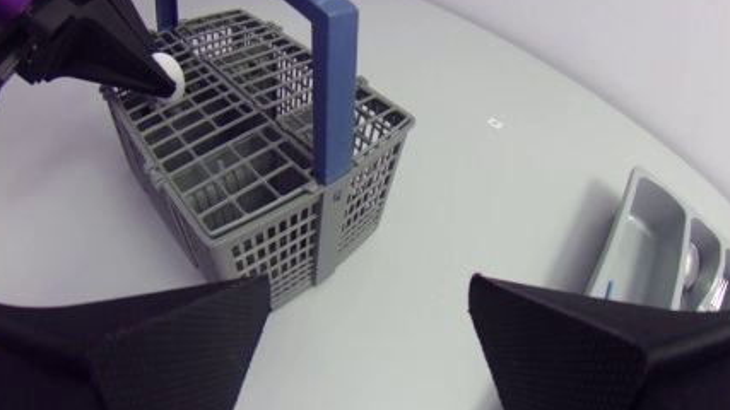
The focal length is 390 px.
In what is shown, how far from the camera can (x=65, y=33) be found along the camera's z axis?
0.466 feet

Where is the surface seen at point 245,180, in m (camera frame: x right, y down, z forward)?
(-0.063, -0.013, 0.198)

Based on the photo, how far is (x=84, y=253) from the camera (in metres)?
0.268

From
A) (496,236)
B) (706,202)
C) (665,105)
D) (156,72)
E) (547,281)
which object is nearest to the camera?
(156,72)

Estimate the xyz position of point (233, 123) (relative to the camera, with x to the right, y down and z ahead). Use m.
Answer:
(-0.078, -0.047, 0.218)

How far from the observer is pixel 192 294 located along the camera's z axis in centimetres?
7.3

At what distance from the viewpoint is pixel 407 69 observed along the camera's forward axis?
0.507 meters

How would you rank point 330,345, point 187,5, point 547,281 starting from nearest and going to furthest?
point 330,345 < point 547,281 < point 187,5

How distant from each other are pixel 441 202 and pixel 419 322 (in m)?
0.124

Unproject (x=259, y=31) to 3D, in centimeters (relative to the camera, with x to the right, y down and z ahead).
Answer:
(-8.8, -14.2, 28.9)

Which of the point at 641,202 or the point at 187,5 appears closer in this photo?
the point at 641,202

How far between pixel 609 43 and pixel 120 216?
72.2 centimetres

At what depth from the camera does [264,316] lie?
10.6cm

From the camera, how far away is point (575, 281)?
1.052 ft

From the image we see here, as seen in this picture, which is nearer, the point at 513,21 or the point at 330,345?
the point at 330,345

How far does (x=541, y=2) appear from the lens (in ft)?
1.841

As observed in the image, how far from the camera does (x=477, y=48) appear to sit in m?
0.588

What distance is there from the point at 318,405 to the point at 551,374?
206 mm

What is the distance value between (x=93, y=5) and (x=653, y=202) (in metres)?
0.527

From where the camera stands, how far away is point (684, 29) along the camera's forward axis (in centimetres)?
40.7

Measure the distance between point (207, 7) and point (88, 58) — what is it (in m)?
0.488

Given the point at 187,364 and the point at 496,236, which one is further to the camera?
the point at 496,236

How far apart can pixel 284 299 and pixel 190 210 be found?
12.0 cm
